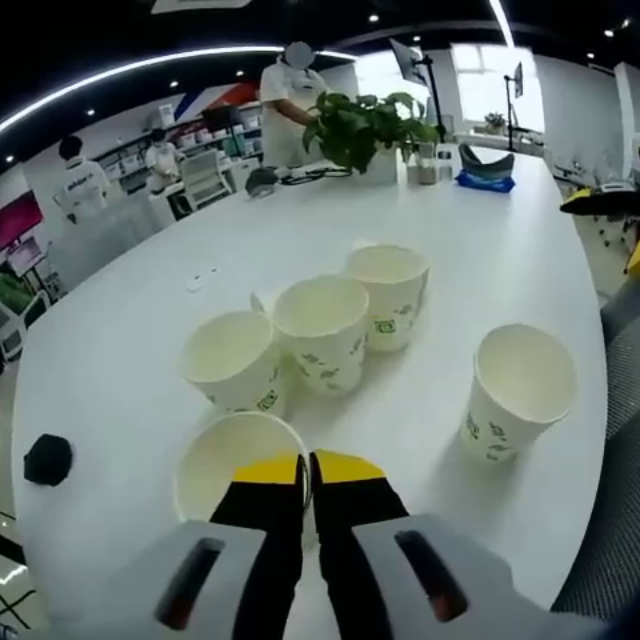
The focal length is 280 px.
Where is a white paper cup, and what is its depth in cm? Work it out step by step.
Pixel: (319, 314)
Edges: (313, 388), (323, 277)
Apparent size = √((323 − 313)² + (388 − 277)²) = 111 px
Actual size ≈ 9.2 cm
Depth = focal length × actual size ÷ apparent size = 280 × 9.2 ÷ 111 = 23.2 cm
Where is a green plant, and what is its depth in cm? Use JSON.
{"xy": [348, 127], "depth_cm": 59.3}
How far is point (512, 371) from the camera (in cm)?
13.2
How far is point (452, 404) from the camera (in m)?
0.205
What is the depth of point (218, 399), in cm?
18.5
